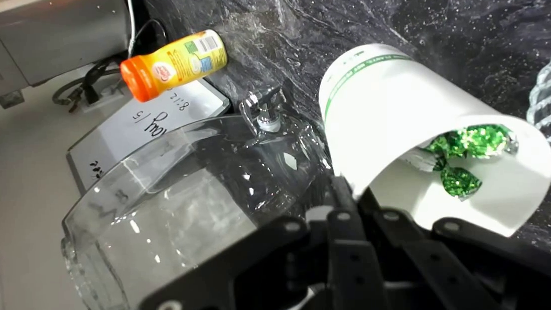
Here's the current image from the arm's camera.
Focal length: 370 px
Measured from the camera, the cup seen at (412, 111) is 5.5 inches away.
Measured from the camera, the point at (108, 95) is 42.2 inches away.
Measured from the camera, the point at (324, 65) is 16.8 inches away.
Measured from the camera, the point at (365, 269) is 3.6 inches away.
Measured from the camera, the point at (274, 189) is 19.8 inches away.
Measured from the camera, the point at (316, 160) is 20.9 inches away.
The distance between the lens and the point at (235, 245) is 4.3 inches.
